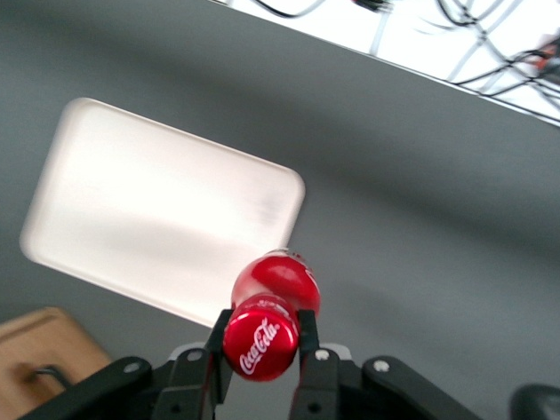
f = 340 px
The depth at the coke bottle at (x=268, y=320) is 12cm.
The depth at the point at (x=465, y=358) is 50cm.
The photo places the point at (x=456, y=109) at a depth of 50cm.
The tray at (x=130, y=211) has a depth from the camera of 53cm.
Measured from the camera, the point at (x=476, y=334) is 50cm away.
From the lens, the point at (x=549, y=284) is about 50cm away.
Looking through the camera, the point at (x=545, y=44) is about 50cm away.
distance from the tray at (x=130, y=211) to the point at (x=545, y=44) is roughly 68cm
